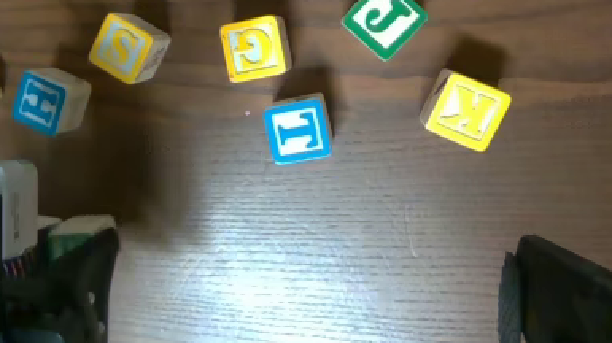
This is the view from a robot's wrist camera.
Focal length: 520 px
1. If the robot grabbed the wooden cube at (132, 43) when it meant to grab the yellow-faced cube at (256, 45), did it err to the right or left?
Options: right | left
left
2. To slip past the wooden cube at (132, 43) without contact, should the gripper travel along the right or left part of the frame?
Options: right | left
right
